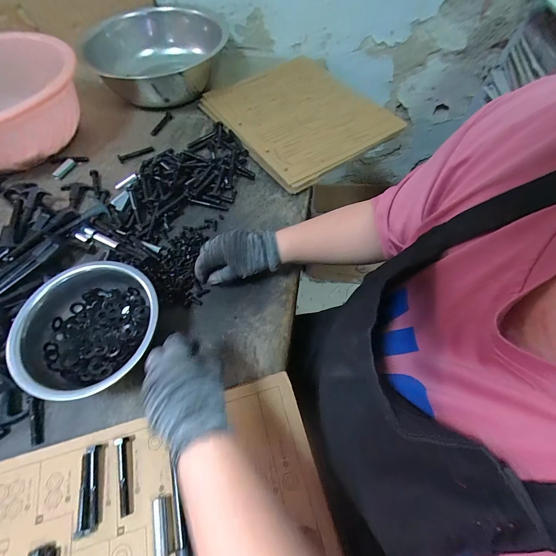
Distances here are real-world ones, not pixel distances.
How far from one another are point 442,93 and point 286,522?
117.2 cm

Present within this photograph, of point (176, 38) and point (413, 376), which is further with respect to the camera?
point (176, 38)

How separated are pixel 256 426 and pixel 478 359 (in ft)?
0.86

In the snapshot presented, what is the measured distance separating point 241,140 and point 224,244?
1.122ft

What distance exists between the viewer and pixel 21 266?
44.4cm

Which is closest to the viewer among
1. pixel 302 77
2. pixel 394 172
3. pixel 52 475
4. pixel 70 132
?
pixel 52 475

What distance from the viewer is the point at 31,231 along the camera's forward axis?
0.48 m

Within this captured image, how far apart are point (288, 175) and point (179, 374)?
42.1cm

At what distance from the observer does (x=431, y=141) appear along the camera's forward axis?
1.05 meters

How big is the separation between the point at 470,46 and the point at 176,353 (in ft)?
3.62

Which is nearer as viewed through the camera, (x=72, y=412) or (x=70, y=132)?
(x=72, y=412)

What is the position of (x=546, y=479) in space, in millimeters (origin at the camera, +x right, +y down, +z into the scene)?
(119, 89, 126)

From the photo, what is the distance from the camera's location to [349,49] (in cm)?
82.2

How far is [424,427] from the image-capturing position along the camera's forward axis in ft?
0.53

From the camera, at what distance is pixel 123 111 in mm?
689

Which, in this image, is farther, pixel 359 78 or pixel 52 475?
pixel 359 78

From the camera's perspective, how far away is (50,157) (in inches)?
24.23

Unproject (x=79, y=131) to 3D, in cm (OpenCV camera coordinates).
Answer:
(-47.7, -35.2, 68.6)

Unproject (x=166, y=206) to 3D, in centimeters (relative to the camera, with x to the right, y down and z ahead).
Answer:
(-20.2, -12.9, 51.8)

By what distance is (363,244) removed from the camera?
0.41 meters

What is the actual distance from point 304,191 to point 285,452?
43.5cm

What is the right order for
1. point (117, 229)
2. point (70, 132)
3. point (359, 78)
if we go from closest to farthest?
point (117, 229)
point (70, 132)
point (359, 78)

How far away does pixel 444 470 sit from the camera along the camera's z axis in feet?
0.52
